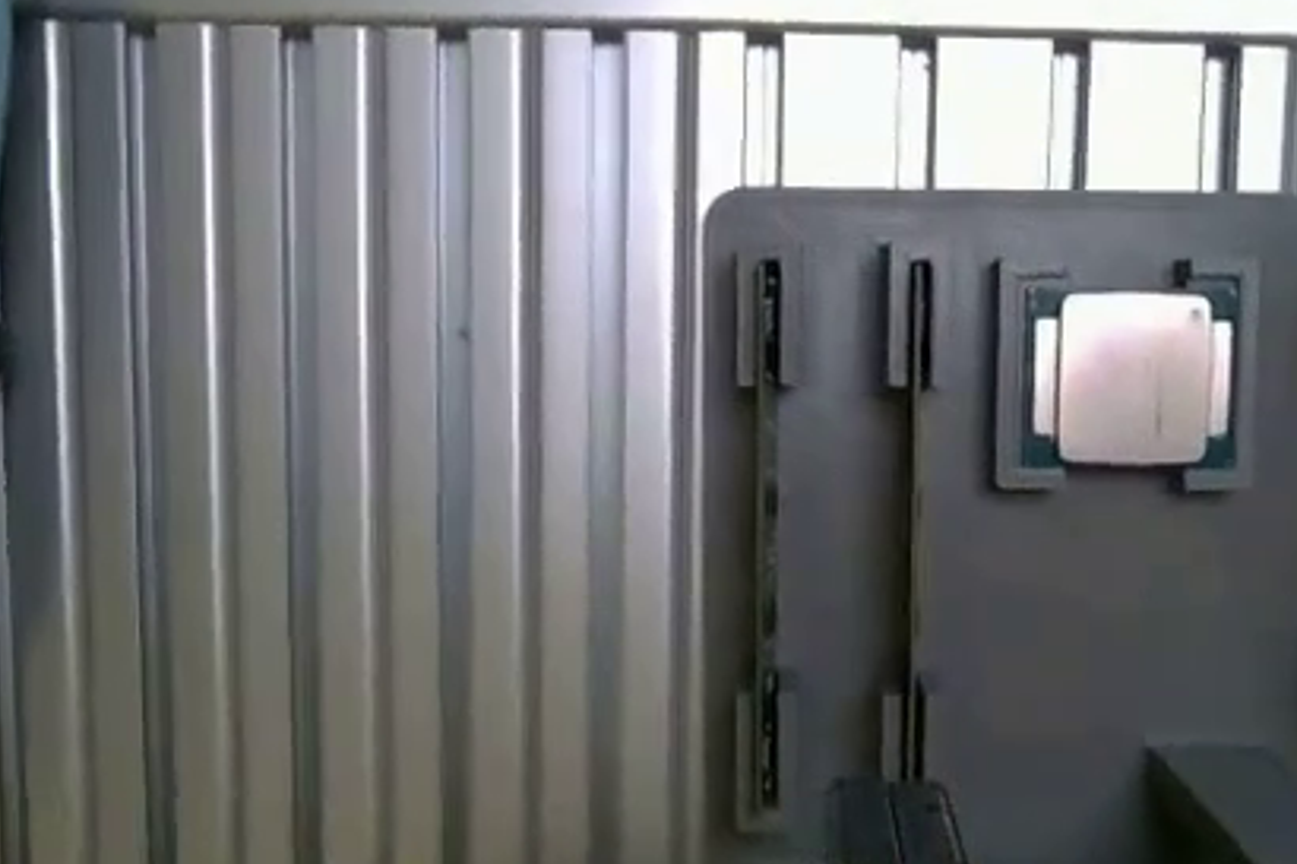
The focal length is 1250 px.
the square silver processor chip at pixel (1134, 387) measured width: 39 mm
